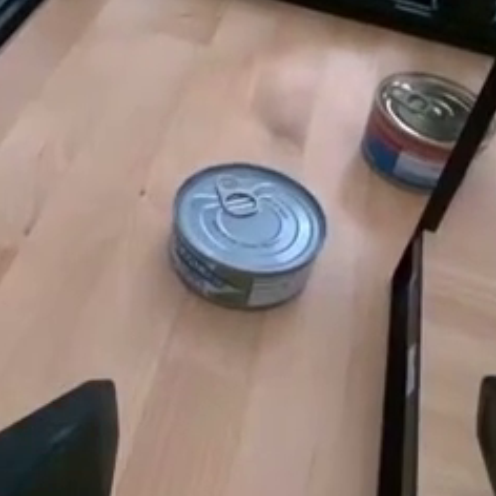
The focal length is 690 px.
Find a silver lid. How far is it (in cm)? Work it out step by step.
Position in the image: (249, 217)
Edges: (175, 218), (324, 218)
Size in pixels = 324 - 175 = 149 px
Real size ≈ 8.3 cm
Distance = focal length · real size / size in pixels = 690 · 8.3 / 149 = 38.4 cm
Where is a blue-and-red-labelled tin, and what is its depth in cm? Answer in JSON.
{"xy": [423, 104], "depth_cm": 46.1}
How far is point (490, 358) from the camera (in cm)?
32.1
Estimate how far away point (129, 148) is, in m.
0.447
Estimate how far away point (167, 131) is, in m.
0.466
